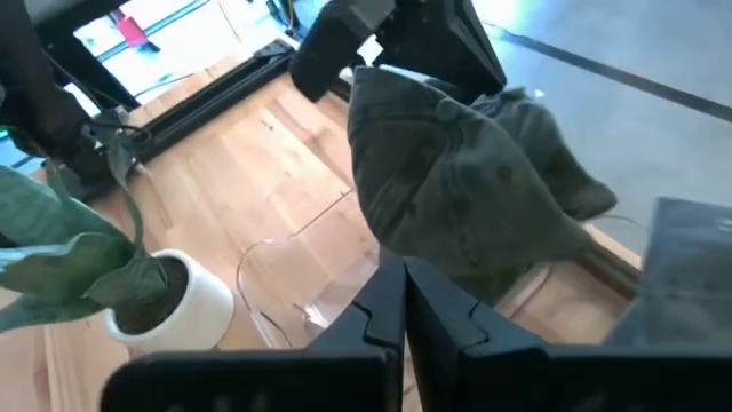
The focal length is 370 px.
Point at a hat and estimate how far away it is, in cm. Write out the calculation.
Position in the image: (461, 211)
Edges: (348, 133), (568, 257)
Apparent size = sqrt((568 - 348)**2 + (257 - 133)**2) = 253 px
Real size ~ 15.8 cm
Depth = focal length * real size / apparent size = 370 * 15.8 / 253 = 23.1 cm
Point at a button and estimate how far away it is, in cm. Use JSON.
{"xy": [448, 109], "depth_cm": 22.0}
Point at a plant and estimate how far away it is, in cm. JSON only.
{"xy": [80, 270], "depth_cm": 26.6}
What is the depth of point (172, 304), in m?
0.350
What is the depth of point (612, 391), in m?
0.035
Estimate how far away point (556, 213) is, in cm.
20.1
